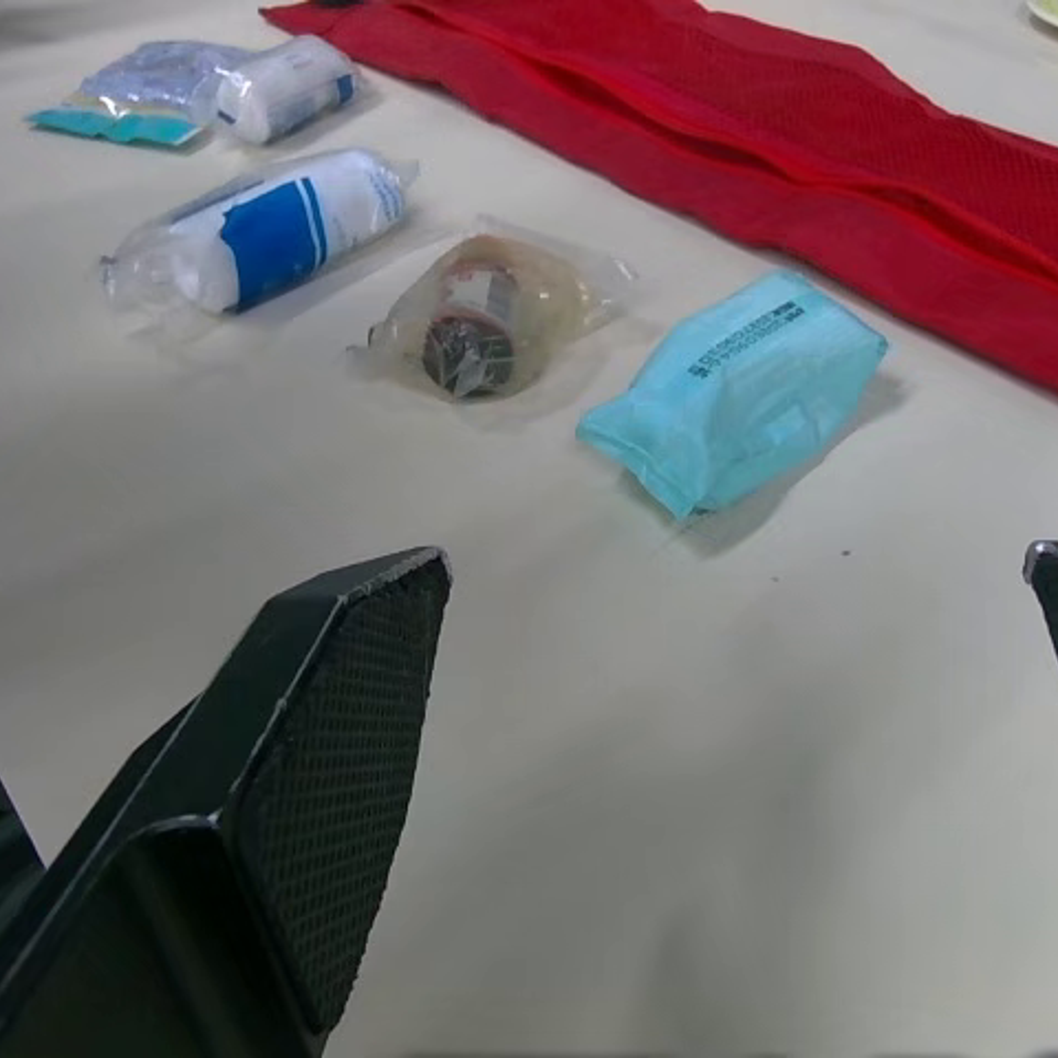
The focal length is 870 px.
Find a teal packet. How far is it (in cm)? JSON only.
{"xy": [757, 380], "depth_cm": 22.4}
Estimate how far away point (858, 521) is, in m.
0.23
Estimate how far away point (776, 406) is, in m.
0.23
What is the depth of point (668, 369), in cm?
22.0
